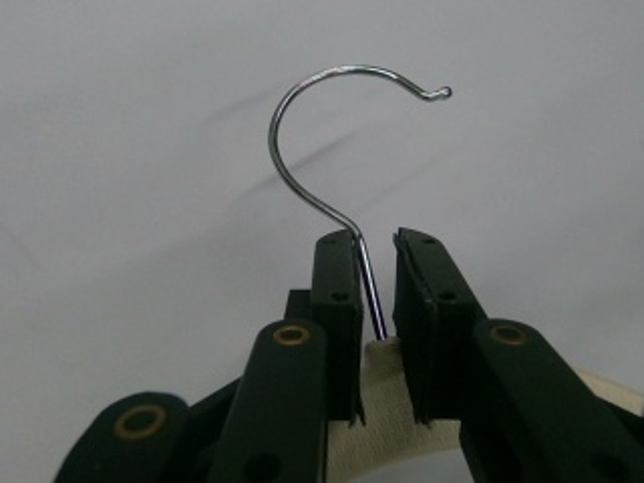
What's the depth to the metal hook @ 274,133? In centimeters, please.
16 centimeters
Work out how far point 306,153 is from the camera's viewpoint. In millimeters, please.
154 millimeters
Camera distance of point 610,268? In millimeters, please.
159 millimeters
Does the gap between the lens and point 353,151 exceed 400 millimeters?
No
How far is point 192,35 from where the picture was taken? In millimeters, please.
166 millimeters
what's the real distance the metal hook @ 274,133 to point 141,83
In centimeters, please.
5 centimeters
